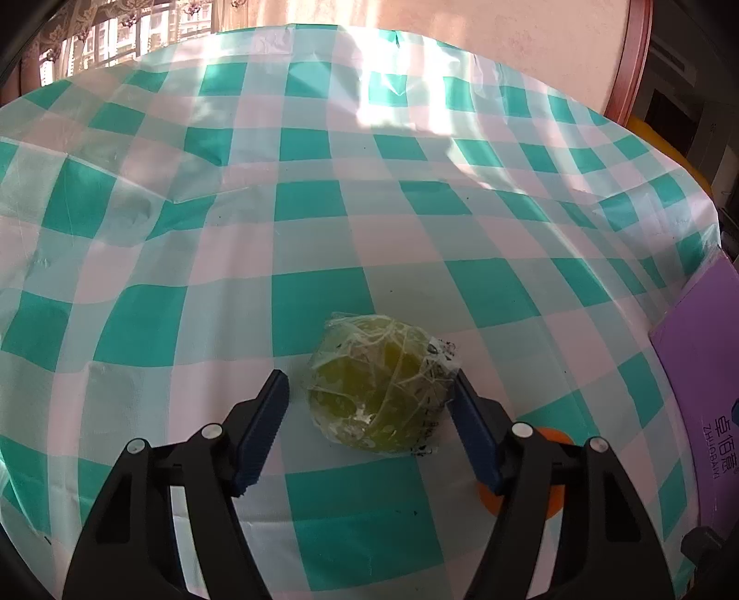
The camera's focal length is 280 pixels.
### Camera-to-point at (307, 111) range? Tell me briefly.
11.2 inches, roughly.

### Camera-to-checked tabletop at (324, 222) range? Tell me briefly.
8.0 inches, roughly.

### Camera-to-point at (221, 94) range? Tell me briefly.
9.5 inches, roughly.

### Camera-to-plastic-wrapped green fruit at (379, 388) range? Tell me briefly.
3.6 inches, roughly.

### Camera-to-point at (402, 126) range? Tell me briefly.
12.8 inches, roughly.

